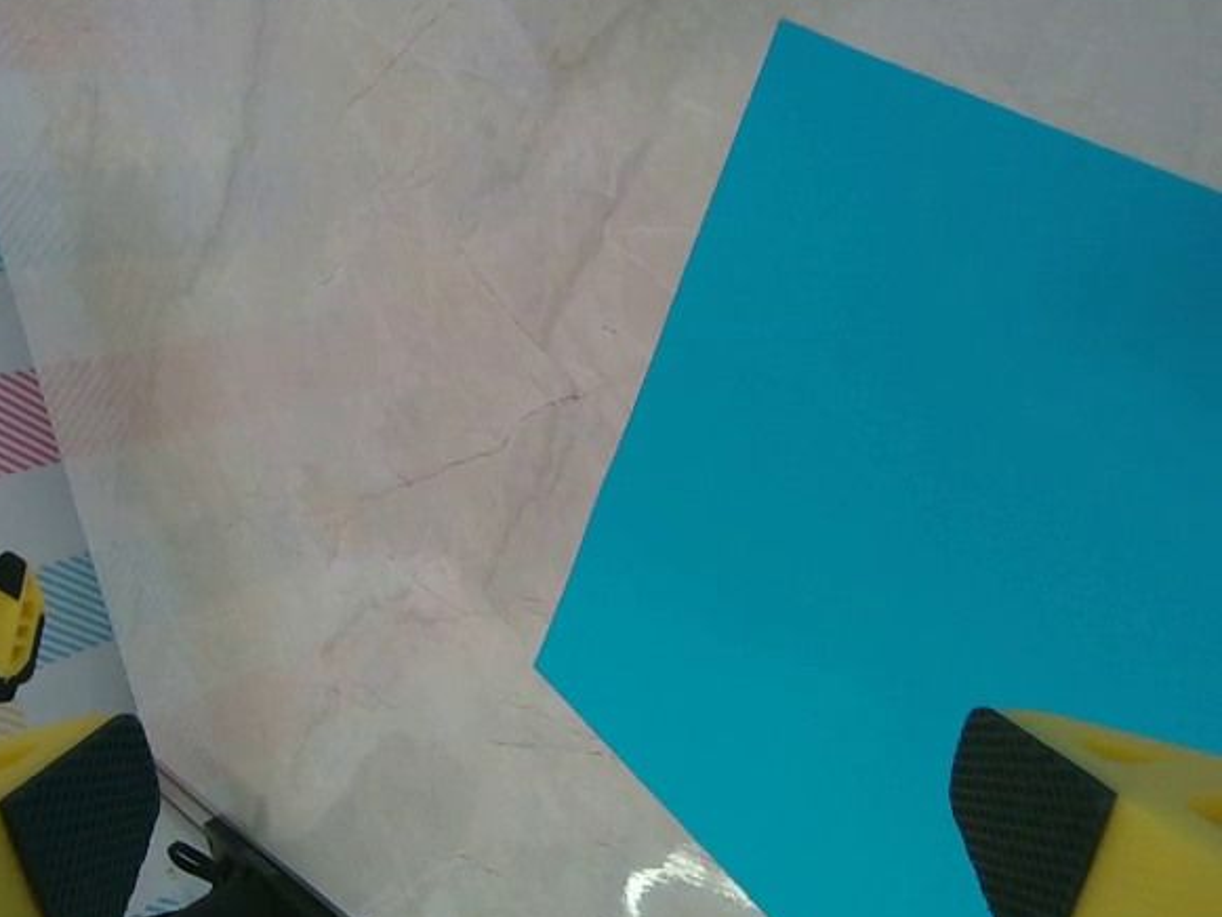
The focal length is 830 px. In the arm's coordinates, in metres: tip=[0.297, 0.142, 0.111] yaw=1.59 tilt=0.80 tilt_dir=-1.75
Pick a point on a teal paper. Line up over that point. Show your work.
Teal paper: pixel (911, 493)
Where the gripper would land: (922, 503)
Error right in the picture ≈ -0.002 m
Error up in the picture ≈ 0.001 m
Picture right, in the arm's axes = (cos(yaw), sin(yaw)) = (cos(1.59), sin(1.59)) = (-0.019, 1.000)
Picture up, in the arm's axes = (-sin(yaw), cos(yaw)) = (-1.000, -0.019)
Move = error right × picture right + error up × picture up = -0.002 × (-0.019, 1.000) + 0.001 × (-1.000, -0.019) = (-0.001, -0.002) m
Goal = tip + move = (0.297, 0.142) + (-0.001, -0.002) = (0.296, 0.140) m
Distance to move = √((-0.001)² + (-0.002)²) = 0.002 m
Lined up already (within 0.02 m)? 0.002 < 0.02, so yes
